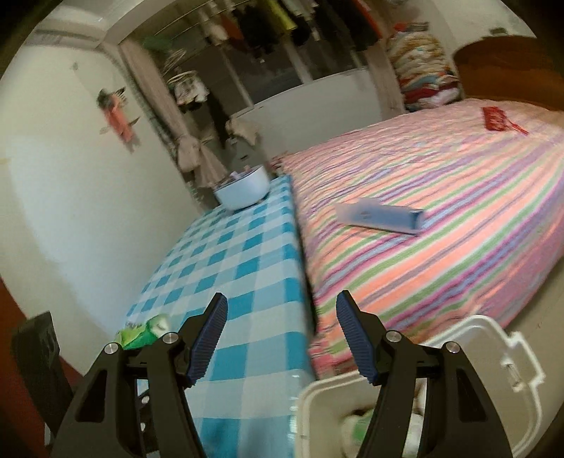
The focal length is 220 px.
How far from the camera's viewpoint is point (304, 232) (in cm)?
52.3

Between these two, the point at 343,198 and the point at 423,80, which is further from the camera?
the point at 423,80

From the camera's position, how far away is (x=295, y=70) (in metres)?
2.089

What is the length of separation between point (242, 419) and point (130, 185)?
125.4 centimetres

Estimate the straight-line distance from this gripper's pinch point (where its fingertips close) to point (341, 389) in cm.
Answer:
13.4

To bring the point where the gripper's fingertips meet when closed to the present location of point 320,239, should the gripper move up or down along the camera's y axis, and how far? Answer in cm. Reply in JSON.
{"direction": "up", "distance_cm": 3.7}

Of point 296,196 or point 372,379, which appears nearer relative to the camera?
point 372,379

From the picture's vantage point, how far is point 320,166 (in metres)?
0.862

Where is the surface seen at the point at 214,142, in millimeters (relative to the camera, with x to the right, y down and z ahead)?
(-643, -925, 1859)

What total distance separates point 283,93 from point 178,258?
2418 mm

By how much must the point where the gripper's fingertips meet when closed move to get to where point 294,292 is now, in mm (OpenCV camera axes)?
(20, 46, 200)

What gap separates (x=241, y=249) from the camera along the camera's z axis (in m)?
0.535

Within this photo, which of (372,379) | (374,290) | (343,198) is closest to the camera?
(372,379)

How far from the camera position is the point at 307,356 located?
24.0 centimetres

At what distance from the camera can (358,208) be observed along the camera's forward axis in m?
0.332

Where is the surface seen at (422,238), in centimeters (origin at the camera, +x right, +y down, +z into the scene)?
(20.9, -0.1, 27.3)

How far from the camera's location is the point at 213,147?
1.867m

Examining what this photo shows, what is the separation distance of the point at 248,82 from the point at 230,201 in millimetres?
2240

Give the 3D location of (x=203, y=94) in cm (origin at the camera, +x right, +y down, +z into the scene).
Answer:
(-67.8, -126.7, 149.1)

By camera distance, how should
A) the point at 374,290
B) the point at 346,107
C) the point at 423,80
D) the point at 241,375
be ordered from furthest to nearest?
the point at 346,107 > the point at 423,80 > the point at 374,290 > the point at 241,375

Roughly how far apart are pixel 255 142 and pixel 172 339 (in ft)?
7.110

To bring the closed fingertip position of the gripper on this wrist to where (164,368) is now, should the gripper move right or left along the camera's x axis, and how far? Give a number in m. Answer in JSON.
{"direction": "left", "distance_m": 0.041}

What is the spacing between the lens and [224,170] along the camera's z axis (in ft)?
6.011

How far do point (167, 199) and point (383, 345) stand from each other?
151.3 cm

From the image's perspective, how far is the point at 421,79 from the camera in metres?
1.439

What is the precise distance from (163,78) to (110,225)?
5.359ft

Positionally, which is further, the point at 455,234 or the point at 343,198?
the point at 343,198
